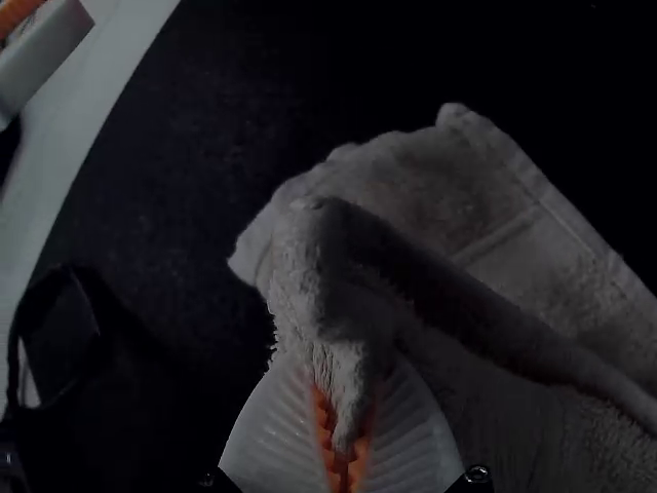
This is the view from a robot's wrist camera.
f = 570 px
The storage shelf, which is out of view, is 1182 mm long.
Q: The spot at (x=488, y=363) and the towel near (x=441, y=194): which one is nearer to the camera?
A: spot at (x=488, y=363)
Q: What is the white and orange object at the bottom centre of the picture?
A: It is a pair of ribbed gripper fingers.
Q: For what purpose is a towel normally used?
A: It is normally used for drying or wiping things.
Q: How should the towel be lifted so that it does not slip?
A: Pinch a thick fold firmly.
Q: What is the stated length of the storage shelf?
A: 1182 mm
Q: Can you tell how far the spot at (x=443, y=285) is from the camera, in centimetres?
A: 15
